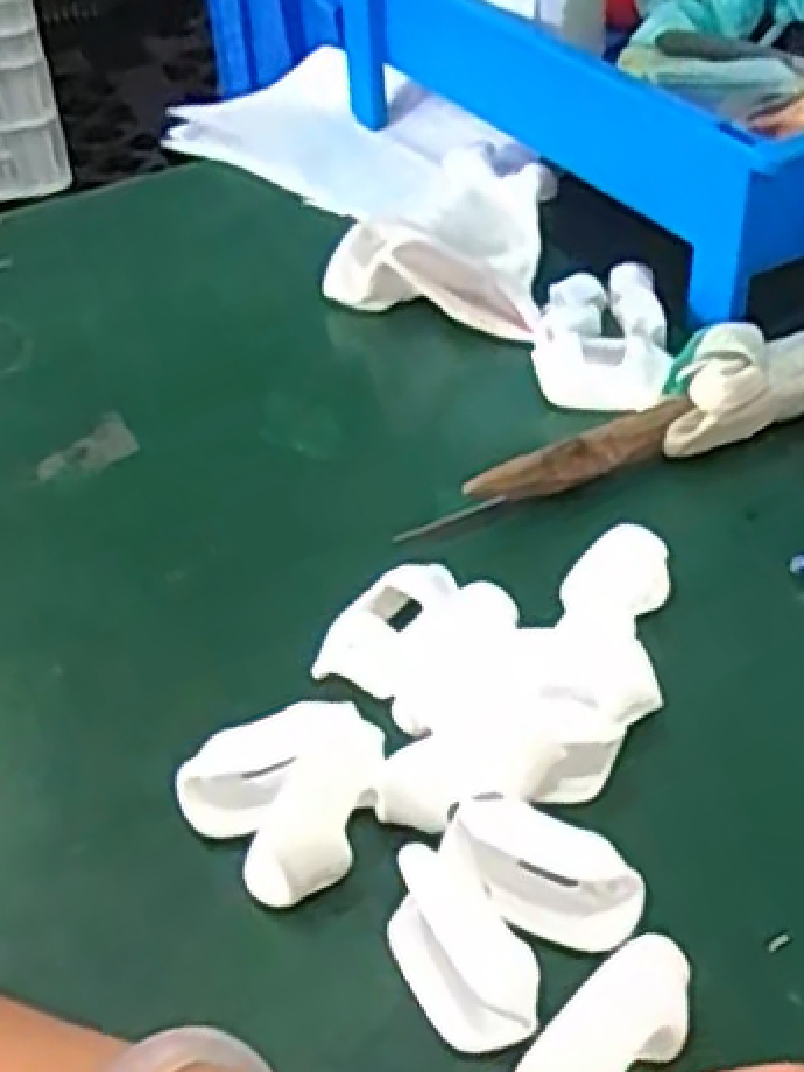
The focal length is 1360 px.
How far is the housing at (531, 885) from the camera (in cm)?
34.4
